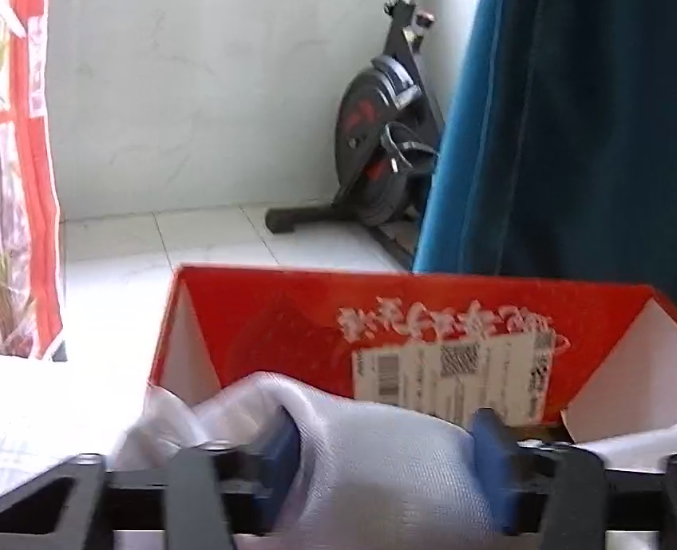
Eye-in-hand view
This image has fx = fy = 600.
direct distance the surface at (x=181, y=468)–the surface at (x=548, y=205) ... 38.5 cm
measured distance the surface at (x=99, y=338) to the surface at (x=336, y=547) ... 135.1 cm
the surface at (x=255, y=98) depth value ... 190.8 cm
depth order the surface at (x=181, y=468) vs the surface at (x=99, y=338) - farther ... the surface at (x=99, y=338)
the surface at (x=336, y=547) depth estimate ... 11.9 cm
